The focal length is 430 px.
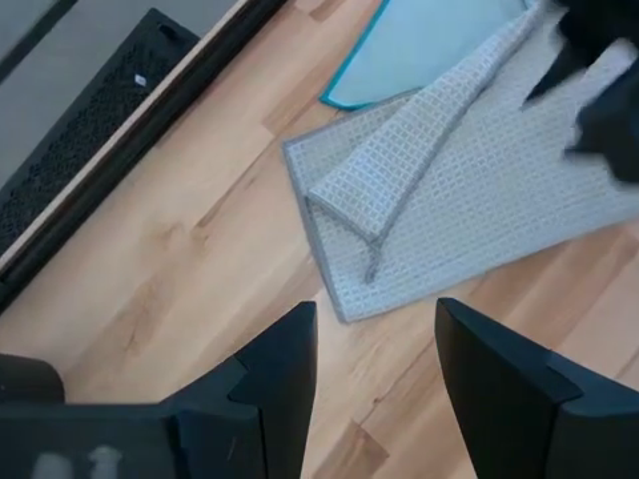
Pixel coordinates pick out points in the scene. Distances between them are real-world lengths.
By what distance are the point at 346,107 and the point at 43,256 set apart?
1.081 ft

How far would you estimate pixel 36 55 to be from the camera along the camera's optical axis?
161.1 cm

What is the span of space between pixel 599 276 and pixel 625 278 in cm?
1.9

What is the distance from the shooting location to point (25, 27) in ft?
5.408

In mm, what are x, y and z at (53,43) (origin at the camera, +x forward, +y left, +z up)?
(1608, 974, 721)

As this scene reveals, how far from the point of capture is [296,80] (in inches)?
16.70

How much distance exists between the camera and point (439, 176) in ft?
1.236

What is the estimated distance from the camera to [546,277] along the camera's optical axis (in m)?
0.343

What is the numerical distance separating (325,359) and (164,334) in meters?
0.150

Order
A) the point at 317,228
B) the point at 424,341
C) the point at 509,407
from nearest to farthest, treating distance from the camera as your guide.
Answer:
the point at 509,407
the point at 424,341
the point at 317,228

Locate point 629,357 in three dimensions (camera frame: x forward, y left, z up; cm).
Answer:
(32.0, -23.8, -9.1)

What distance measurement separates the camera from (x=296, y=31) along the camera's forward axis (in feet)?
1.432

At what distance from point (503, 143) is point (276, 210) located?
0.211 metres

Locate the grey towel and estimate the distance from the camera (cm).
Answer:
(489, 173), 36.9 cm

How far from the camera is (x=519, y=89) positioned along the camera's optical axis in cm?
37.8

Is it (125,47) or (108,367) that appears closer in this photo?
(108,367)

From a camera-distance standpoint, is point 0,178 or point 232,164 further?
point 0,178

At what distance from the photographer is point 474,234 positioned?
1.180ft
